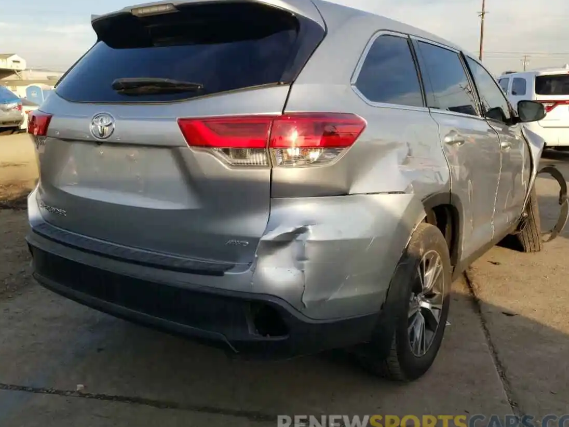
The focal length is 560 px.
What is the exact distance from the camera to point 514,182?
168 inches

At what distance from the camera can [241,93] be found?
2.16 m

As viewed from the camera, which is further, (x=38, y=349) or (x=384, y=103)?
(x=38, y=349)

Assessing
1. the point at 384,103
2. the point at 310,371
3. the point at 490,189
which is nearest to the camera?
the point at 384,103

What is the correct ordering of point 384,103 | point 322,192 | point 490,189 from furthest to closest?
point 490,189
point 384,103
point 322,192

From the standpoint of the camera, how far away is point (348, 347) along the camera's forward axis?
2431 mm

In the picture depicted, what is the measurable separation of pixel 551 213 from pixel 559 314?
341 cm

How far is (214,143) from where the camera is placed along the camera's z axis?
212 centimetres

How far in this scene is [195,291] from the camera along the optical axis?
7.08ft

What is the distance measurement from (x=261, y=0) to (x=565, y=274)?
3571 millimetres

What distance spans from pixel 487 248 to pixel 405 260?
1712mm

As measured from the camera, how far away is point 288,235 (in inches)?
81.6

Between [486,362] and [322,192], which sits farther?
[486,362]

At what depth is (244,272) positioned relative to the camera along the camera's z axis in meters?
2.10

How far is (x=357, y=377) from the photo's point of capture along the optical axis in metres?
2.95

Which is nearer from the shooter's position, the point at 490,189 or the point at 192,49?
the point at 192,49

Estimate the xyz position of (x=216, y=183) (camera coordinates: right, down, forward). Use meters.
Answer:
(-0.26, -0.11, 2.14)

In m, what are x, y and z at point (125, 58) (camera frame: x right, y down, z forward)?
(-0.75, -0.73, 2.65)

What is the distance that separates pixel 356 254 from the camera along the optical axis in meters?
2.22

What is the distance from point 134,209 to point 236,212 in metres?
0.50

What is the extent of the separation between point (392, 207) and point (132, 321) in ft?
3.95

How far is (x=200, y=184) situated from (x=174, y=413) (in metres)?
1.16

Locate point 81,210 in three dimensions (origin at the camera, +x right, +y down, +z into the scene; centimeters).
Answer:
(-92, -1, 256)
